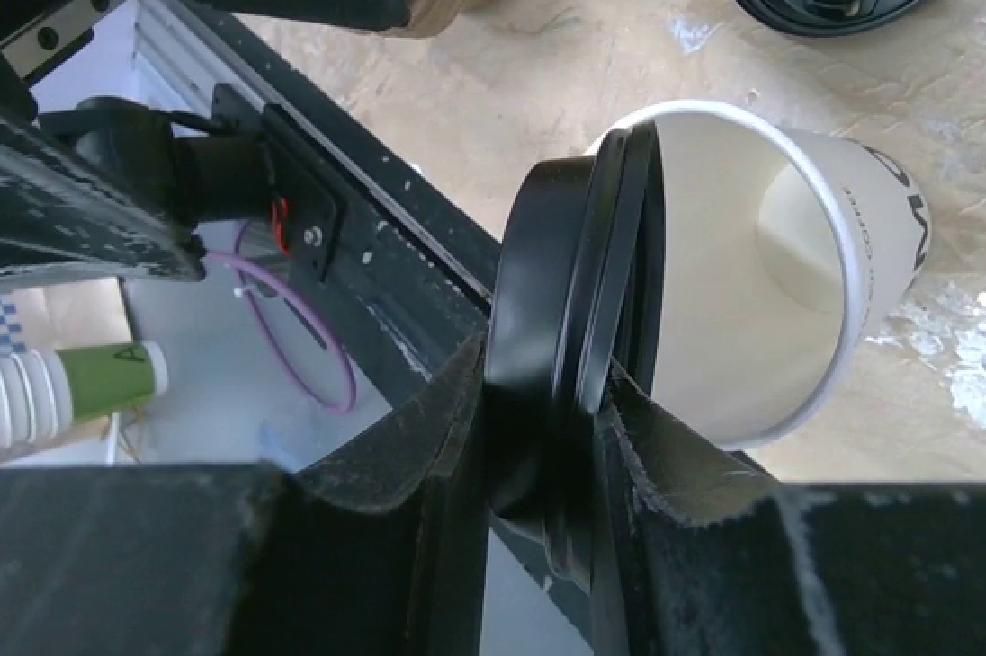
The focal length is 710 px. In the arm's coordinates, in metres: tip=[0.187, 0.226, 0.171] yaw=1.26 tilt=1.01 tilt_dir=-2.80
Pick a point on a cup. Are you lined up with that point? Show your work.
Cup: at (799, 230)
Spot straight below the gripper: (835, 272)
Error right in the picture: about -0.014 m
Error up in the picture: about 0.014 m
Picture right, in the arm's axes = (cos(yaw), sin(yaw)) = (cos(1.26), sin(1.26)) = (0.306, 0.952)
Picture up, in the arm's axes = (-sin(yaw), cos(yaw)) = (-0.952, 0.306)
Move = error right * picture right + error up * picture up = -0.014 * (0.306, 0.952) + 0.014 * (-0.952, 0.306) = (-0.018, -0.009) m
Target = tip + move = (0.187, 0.226) + (-0.018, -0.009) = (0.169, 0.217) m
Length of the move = sqrt((-0.018)^2 + (-0.009)^2) = 0.02012 m
Lined up (within 0.02 m)? 0.02012 >= 0.02, so no
